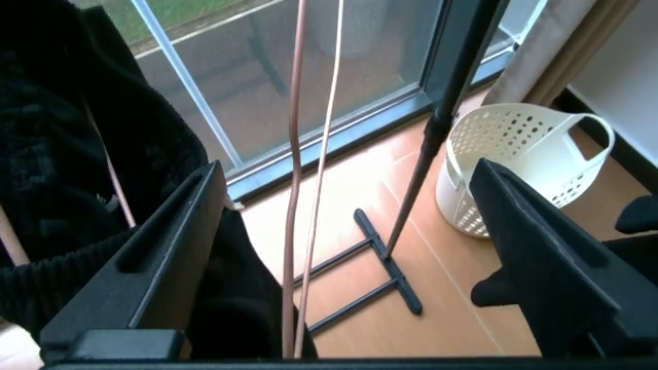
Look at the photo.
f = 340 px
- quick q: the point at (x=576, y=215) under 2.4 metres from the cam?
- Yes.
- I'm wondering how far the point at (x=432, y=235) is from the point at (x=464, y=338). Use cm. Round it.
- 34 centimetres.
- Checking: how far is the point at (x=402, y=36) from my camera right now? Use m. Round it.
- 1.12 metres.
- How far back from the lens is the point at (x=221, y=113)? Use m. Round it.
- 1.01 metres.
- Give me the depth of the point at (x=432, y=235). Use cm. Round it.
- 118 centimetres.
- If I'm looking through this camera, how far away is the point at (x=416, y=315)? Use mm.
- 1059 millimetres.
